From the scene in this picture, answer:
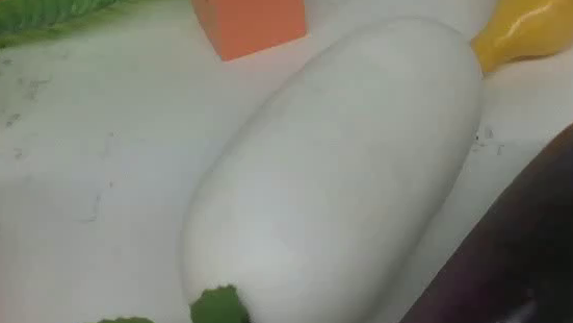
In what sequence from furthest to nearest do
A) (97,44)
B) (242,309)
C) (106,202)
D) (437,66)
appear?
(97,44) → (106,202) → (437,66) → (242,309)

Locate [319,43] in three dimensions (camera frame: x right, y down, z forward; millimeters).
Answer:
(13, -45, 357)

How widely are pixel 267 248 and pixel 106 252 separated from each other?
88 mm

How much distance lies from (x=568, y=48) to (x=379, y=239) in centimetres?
14.1

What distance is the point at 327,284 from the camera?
22.7cm

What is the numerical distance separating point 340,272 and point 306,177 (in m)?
0.03

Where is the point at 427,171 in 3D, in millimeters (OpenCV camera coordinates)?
(39, 3, 257)

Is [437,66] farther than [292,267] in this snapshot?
Yes

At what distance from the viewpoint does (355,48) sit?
273 mm

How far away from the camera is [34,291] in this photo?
0.29m

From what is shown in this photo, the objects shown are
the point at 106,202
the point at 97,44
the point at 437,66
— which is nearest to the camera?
the point at 437,66

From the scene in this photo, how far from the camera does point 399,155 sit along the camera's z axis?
251mm

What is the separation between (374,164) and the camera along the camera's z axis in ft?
0.80

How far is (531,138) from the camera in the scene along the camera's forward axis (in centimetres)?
31.0

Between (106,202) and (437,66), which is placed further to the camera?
(106,202)

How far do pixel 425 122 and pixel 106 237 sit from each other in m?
0.11

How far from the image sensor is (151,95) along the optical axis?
344 millimetres

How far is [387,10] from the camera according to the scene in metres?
0.37

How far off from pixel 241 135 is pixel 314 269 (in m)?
0.05

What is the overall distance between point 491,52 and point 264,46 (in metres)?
0.09

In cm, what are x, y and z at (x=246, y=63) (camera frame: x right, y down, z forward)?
(-1.5, -3.7, 35.2)

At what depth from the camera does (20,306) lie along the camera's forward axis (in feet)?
0.93

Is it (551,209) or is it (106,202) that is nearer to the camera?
(551,209)
